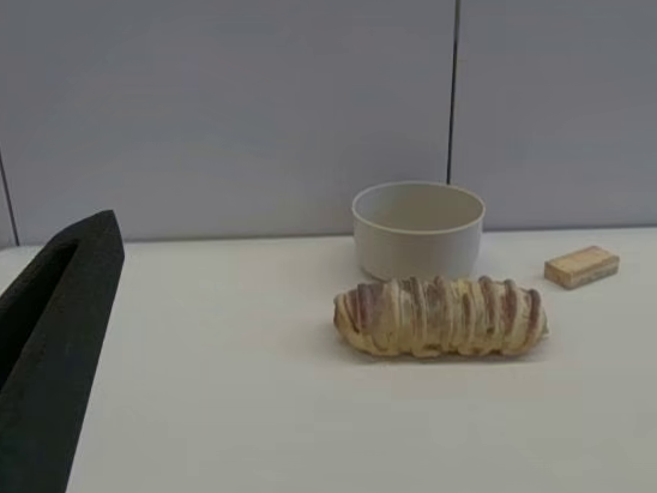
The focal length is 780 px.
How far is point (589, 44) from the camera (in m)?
0.670
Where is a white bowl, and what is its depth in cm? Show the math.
Pixel: (440, 209)
Edge pixels: (354, 231), (481, 228)
Size in pixels = √((481 − 354)² + (231 − 228)²) = 127 px
Physical size ≈ 10.2 cm
Distance from the camera = focal length × physical size / size in pixels = 780 × 10.2 / 127 = 62.6 cm
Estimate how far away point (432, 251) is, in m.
0.615
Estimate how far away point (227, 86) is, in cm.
66.1
